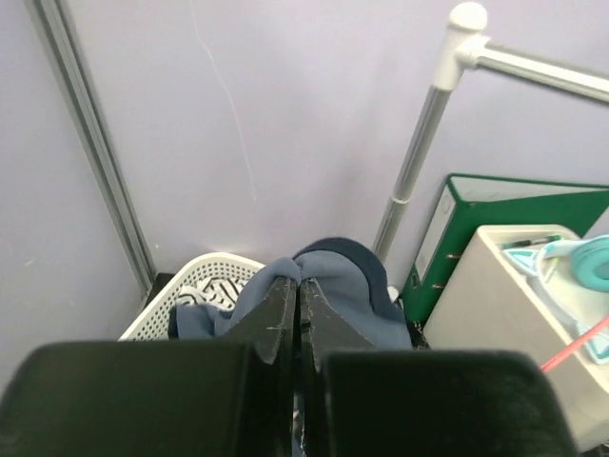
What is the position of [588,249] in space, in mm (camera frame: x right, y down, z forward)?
(390, 25, 506)

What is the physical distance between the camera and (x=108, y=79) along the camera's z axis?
1.669ft

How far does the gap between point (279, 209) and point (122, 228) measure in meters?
0.28

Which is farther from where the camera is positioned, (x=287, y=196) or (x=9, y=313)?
(x=287, y=196)

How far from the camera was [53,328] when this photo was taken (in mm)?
506

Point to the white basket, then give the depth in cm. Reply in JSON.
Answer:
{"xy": [203, 273], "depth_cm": 73.3}

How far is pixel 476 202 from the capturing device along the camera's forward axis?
54.4cm

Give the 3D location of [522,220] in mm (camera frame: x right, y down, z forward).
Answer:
(346, -18, 586)

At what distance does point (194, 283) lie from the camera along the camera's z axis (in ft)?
2.37

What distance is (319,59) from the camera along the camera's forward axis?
0.48m

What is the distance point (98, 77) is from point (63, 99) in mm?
58

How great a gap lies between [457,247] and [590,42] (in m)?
0.31

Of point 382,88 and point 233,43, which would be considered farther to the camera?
point 382,88

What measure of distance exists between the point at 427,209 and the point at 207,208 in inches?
15.34

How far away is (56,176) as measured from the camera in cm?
48.3

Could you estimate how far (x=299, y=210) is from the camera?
2.168 feet

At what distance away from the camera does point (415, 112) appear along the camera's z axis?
525mm

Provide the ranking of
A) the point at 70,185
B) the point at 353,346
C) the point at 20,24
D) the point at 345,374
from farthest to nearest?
1. the point at 70,185
2. the point at 20,24
3. the point at 353,346
4. the point at 345,374
